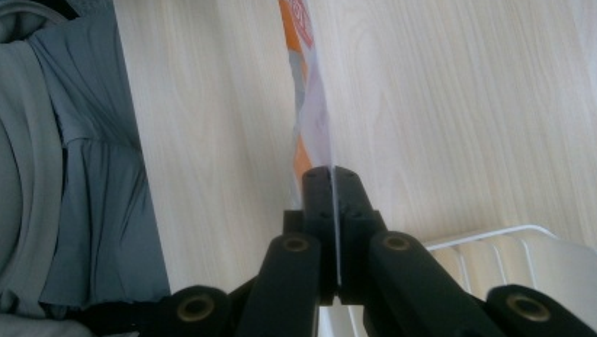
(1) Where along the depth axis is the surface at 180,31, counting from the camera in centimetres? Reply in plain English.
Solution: The distance from the camera to the surface at 180,31 is 33.8 cm.
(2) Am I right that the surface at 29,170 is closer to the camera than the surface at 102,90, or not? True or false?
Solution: true
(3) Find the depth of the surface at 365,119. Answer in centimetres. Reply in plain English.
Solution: The surface at 365,119 sits 33.0 cm from the camera.
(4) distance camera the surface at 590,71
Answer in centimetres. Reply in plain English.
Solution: Seen from the camera, the surface at 590,71 lies at a depth of 33.2 cm.
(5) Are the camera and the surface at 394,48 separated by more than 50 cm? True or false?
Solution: false
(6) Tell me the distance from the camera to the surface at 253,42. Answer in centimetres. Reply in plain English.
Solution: The range from the camera to the surface at 253,42 is 33.7 cm.
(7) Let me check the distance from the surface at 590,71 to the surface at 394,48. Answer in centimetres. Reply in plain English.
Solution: The distance of the surface at 590,71 from the surface at 394,48 is about 20.8 cm.
